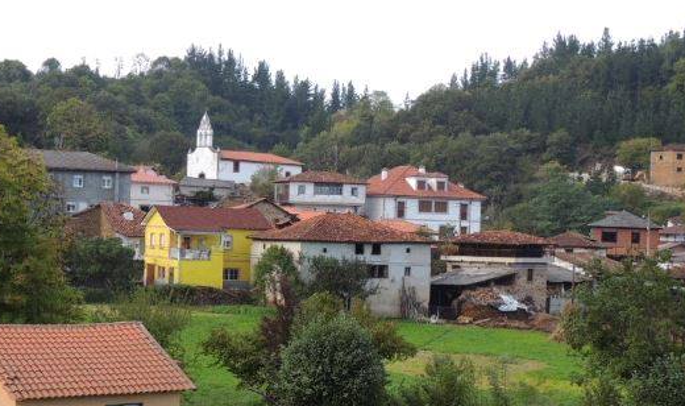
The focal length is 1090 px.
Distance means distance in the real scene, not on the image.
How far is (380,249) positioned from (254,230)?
822 centimetres

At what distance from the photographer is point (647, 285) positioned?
94.6 ft

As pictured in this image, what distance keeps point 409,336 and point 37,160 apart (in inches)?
768

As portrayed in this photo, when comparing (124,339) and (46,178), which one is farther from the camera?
(46,178)

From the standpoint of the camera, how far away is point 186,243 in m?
57.3

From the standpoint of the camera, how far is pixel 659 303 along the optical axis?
93.6ft

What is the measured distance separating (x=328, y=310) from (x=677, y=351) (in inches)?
351

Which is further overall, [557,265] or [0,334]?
[557,265]

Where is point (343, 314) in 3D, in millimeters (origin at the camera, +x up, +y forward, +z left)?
(-2705, 26657, -12)

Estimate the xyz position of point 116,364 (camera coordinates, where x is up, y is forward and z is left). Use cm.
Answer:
(-337, 2287, 473)

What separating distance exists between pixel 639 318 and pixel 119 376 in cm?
1344

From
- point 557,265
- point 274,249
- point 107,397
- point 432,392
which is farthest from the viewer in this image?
point 557,265

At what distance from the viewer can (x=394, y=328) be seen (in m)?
28.3

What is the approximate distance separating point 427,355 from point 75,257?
22530mm

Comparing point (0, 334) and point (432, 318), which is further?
point (432, 318)

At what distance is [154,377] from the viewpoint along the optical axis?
22.9 m

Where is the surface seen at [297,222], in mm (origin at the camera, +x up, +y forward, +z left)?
(-1044, 59852, 2506)

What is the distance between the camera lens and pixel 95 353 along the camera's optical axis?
75.3 ft

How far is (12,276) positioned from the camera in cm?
2761

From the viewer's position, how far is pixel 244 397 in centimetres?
2869

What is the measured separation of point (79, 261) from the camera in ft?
180

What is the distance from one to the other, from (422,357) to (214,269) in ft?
71.3

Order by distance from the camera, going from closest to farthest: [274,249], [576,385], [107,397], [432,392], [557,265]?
1. [107,397]
2. [432,392]
3. [576,385]
4. [274,249]
5. [557,265]
